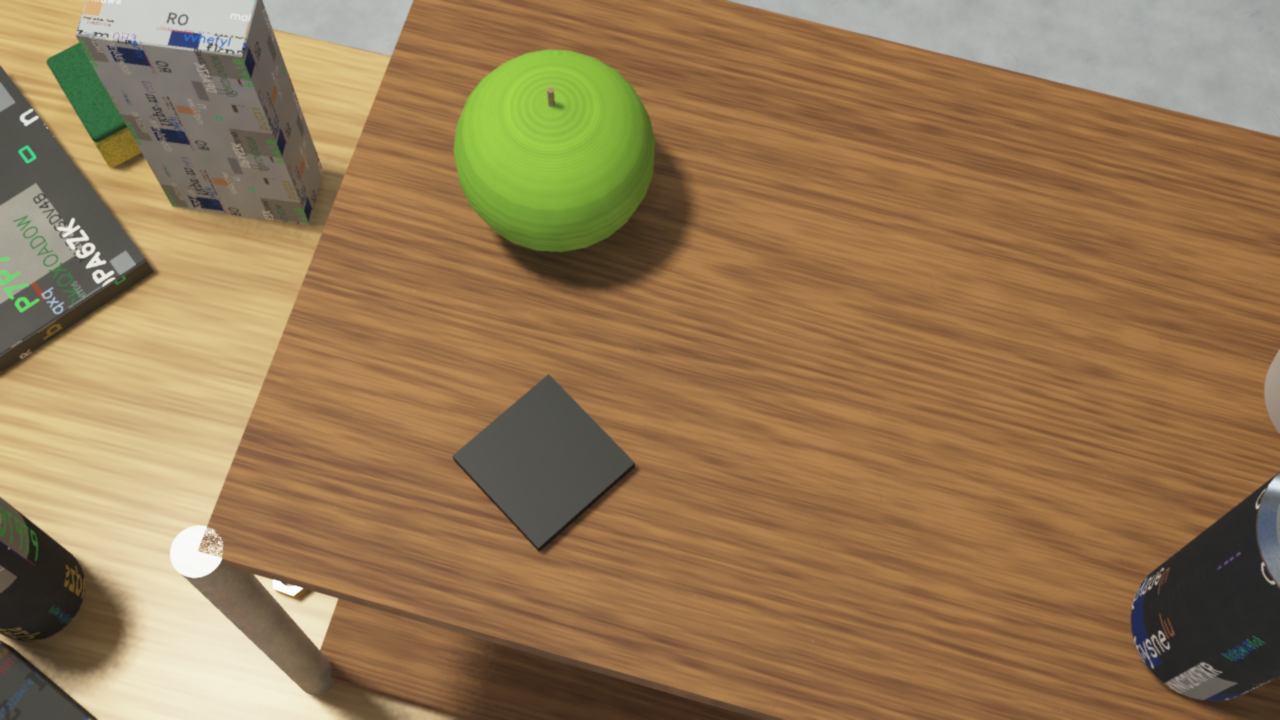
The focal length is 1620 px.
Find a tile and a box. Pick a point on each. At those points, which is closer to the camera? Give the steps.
Tile: pixel (543, 462), depth ~ 60.9 cm
Box: pixel (207, 103), depth ~ 81.3 cm
Comparison: 60.9 < 81.3
Closer to the camera: tile
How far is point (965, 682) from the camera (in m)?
0.59
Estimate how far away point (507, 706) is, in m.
0.82
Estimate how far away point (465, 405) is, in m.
0.62
